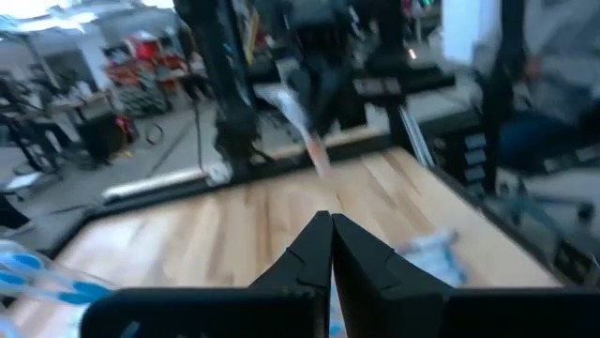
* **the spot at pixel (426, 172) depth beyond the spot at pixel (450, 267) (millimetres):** 226
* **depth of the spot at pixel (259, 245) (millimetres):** 480
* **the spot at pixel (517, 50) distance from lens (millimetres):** 661
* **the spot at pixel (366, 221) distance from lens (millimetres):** 490
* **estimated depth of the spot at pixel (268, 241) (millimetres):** 486
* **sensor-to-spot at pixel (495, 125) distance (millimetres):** 725
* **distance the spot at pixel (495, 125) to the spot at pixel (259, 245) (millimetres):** 629
